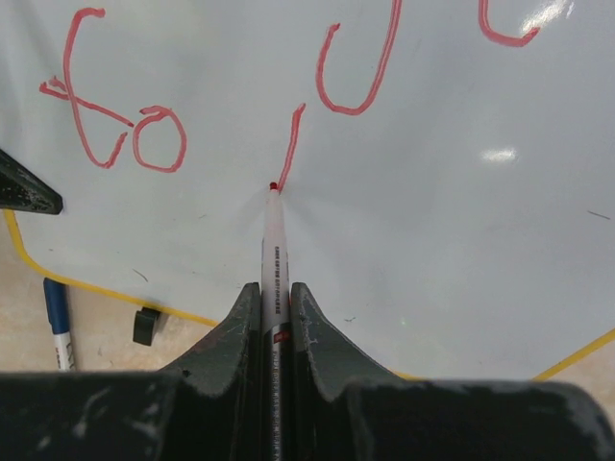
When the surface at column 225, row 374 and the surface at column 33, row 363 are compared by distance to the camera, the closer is the surface at column 225, row 374.
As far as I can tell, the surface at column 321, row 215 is 20.1 cm from the camera.
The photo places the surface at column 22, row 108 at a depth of 18.0 cm.
